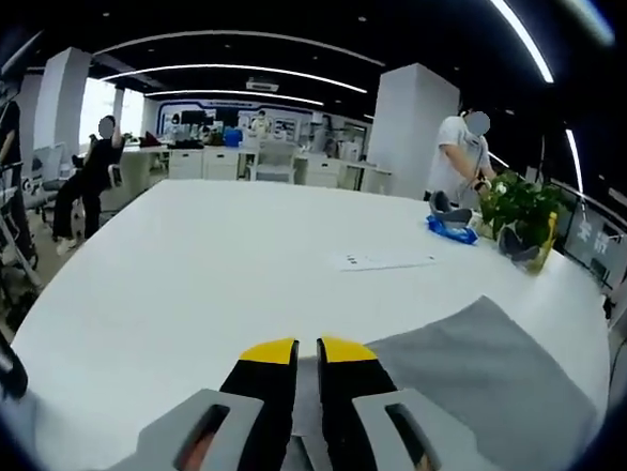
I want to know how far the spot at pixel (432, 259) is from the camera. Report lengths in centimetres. 44.5
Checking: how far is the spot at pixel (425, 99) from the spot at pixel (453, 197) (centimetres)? 225.8
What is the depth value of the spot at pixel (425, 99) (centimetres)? 265.2
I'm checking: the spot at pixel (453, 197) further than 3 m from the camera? No
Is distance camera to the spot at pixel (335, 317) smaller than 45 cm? Yes
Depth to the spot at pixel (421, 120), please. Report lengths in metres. 2.754
